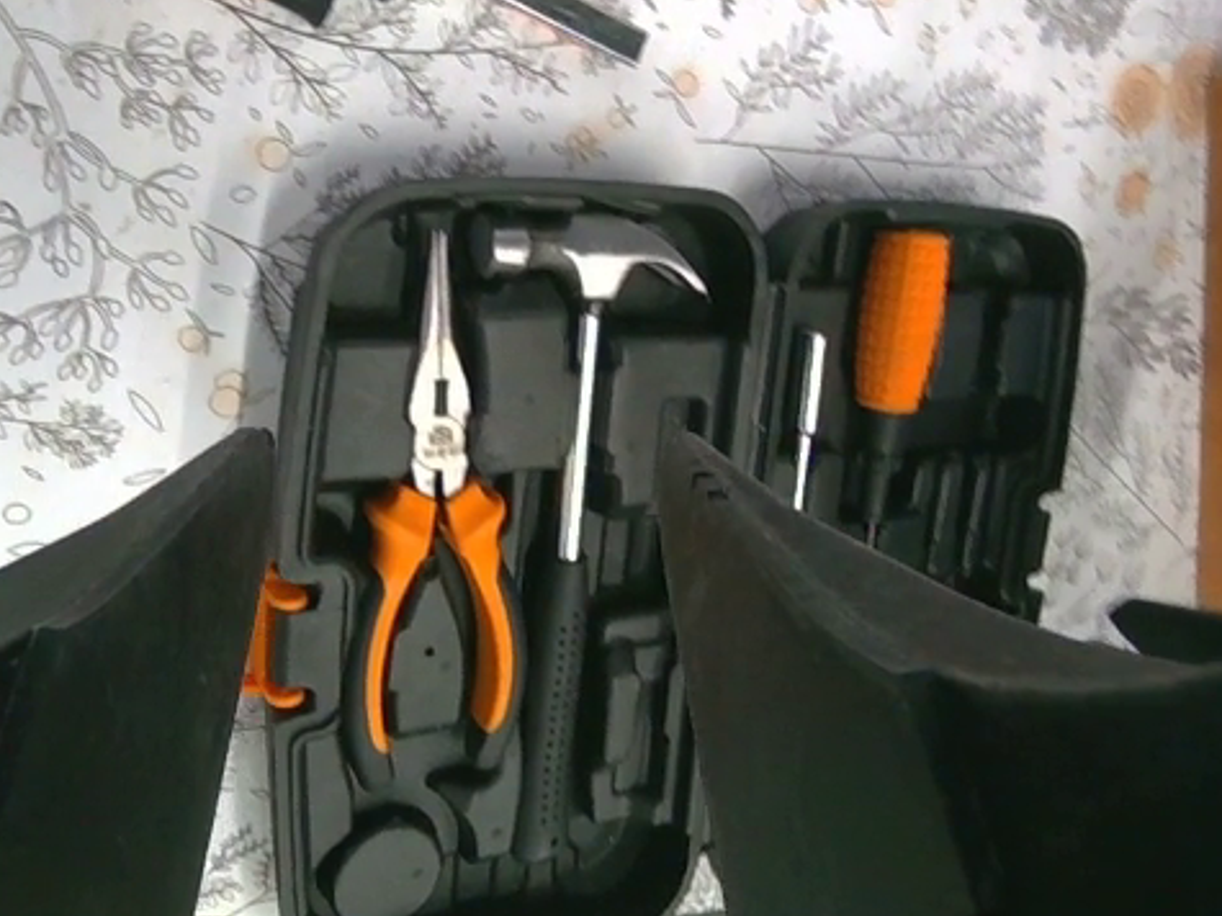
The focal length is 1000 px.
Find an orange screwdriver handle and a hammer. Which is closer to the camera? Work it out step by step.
Orange screwdriver handle: at (901, 317), depth ~ 33.6 cm
Hammer: at (598, 248), depth ~ 28.7 cm
Depths: 28.7 < 33.6
Closer to the camera: hammer
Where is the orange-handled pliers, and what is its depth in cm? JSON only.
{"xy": [448, 503], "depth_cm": 28.2}
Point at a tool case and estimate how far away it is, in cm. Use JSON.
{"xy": [397, 837], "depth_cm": 29.6}
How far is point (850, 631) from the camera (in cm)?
7.7
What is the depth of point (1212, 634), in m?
0.36
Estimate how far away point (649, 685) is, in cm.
33.2
